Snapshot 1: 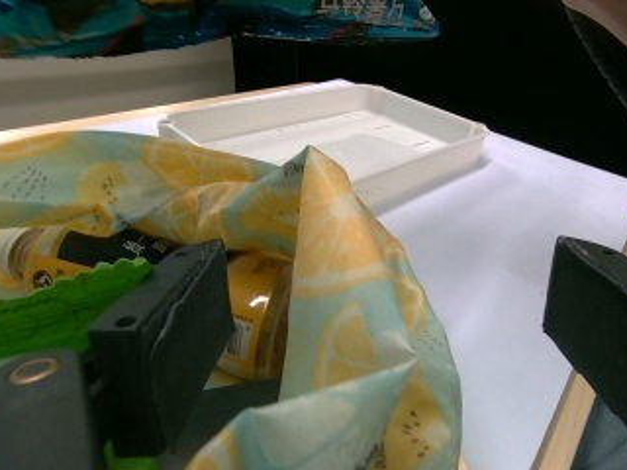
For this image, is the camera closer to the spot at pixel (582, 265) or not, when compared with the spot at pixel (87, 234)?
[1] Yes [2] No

1

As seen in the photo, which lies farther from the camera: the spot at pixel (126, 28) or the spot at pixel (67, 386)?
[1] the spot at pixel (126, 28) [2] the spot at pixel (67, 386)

1

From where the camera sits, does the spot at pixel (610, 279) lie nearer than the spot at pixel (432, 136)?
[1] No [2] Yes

2

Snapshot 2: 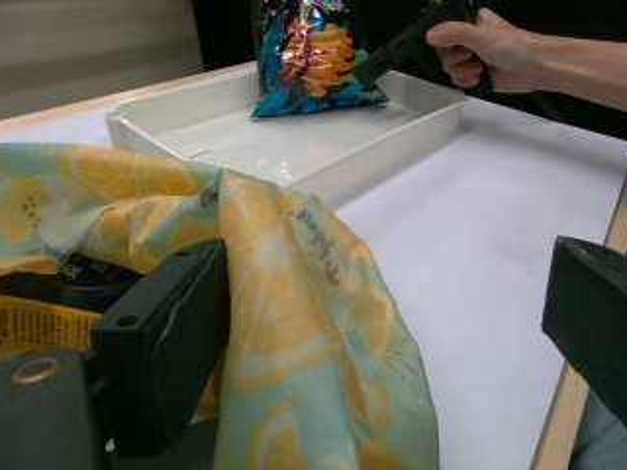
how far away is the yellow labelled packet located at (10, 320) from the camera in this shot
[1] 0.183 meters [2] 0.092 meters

1

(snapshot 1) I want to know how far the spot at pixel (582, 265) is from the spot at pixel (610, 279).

0.008 meters

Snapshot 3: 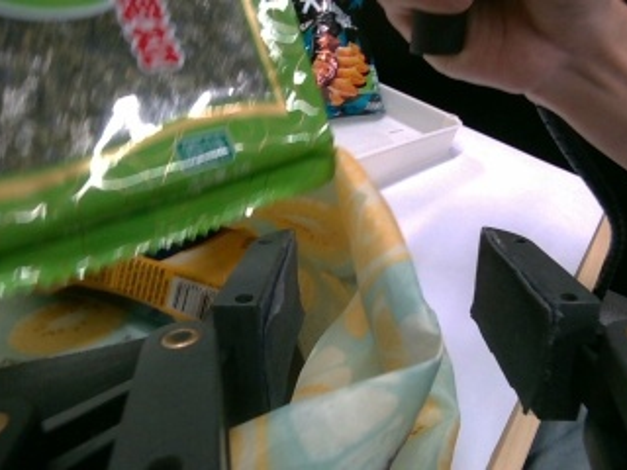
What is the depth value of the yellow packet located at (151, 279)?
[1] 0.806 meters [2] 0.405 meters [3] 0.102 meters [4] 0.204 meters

4

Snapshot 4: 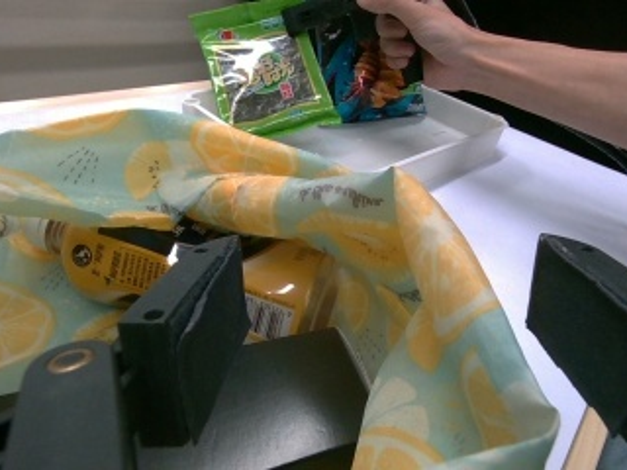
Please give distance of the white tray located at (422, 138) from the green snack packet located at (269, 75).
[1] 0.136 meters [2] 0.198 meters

2

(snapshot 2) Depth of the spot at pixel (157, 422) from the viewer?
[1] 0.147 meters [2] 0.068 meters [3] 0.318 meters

2

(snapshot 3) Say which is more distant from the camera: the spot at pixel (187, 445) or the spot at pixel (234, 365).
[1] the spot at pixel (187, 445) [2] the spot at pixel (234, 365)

2

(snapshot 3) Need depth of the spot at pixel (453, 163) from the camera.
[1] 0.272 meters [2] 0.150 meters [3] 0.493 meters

3

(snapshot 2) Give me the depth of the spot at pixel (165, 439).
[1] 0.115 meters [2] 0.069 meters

2

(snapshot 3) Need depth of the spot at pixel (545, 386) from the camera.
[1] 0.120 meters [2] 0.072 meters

2

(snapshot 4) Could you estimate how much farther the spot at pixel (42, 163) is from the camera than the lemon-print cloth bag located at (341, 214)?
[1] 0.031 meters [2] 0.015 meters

1

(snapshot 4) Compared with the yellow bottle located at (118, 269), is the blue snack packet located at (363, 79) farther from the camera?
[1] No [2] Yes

2

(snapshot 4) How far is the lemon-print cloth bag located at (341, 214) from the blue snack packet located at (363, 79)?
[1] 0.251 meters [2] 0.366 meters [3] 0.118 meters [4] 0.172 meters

2

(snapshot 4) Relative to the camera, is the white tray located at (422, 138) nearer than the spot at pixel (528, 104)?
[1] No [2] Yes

1

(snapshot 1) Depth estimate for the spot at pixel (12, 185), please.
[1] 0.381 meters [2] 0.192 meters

2

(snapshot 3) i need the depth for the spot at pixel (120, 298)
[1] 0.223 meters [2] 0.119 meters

1

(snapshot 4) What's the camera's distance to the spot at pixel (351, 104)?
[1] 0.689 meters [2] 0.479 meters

2

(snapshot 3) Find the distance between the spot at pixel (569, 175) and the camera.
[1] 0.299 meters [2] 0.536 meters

2

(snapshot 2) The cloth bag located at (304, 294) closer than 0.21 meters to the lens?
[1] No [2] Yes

2

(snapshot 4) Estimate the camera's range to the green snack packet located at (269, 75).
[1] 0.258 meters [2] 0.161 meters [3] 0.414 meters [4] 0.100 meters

3

